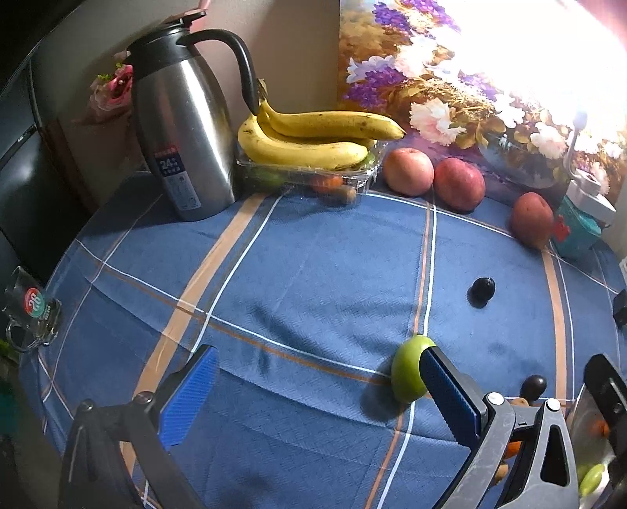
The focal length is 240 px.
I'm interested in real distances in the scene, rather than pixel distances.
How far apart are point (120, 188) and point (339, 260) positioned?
528 mm

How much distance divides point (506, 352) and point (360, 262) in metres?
0.184

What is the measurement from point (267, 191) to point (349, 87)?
0.662 feet

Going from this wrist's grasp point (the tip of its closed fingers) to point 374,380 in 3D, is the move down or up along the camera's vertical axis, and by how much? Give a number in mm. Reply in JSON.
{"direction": "down", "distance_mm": 50}

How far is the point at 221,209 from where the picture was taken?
298mm

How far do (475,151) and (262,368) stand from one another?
39.9cm

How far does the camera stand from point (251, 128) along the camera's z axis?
0.855ft

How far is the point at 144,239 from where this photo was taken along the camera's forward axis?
281mm

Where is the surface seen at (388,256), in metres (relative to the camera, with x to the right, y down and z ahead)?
(0.076, -0.020, 0.247)

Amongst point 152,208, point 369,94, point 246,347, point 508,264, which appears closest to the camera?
point 246,347

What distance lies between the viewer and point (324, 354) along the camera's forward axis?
0.193 meters

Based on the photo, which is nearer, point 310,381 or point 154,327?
point 310,381

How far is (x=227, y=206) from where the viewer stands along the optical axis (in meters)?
0.302

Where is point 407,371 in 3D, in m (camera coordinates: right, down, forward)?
(0.065, 0.069, 0.154)

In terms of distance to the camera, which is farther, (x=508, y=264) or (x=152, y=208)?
(x=152, y=208)

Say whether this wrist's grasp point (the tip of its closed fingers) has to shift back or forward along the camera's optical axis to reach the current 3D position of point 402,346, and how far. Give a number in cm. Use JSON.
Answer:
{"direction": "forward", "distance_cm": 4.1}

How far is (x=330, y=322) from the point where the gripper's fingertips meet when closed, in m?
0.079

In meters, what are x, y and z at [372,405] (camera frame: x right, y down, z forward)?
(0.044, 0.103, 0.167)

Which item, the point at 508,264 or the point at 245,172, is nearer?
the point at 508,264

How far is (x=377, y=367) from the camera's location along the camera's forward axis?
7.25 inches

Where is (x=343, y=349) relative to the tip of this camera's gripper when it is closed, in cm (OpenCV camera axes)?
(2.3, 2.7, 6.4)

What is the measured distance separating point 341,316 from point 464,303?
0.129 m

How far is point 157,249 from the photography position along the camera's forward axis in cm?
26.9

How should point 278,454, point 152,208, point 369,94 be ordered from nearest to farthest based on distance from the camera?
1. point 278,454
2. point 369,94
3. point 152,208

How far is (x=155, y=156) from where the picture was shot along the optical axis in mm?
209

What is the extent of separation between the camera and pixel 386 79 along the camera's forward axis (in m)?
0.245

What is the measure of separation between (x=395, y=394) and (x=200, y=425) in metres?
0.162
